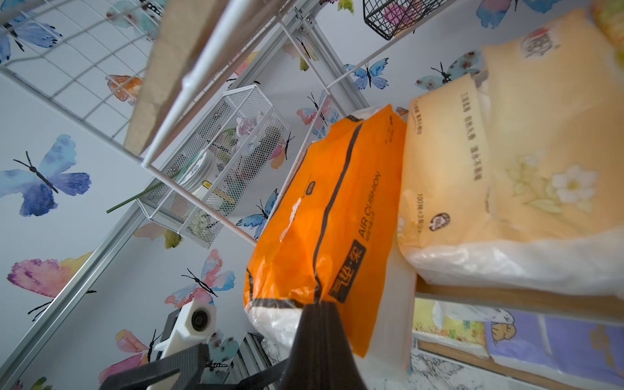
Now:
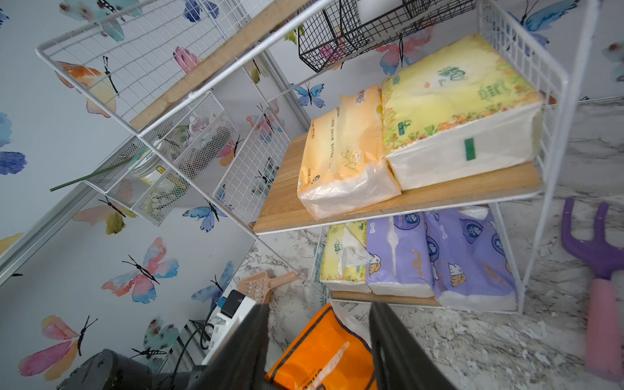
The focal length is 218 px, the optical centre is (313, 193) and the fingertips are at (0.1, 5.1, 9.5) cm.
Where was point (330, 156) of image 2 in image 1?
[473, 176]
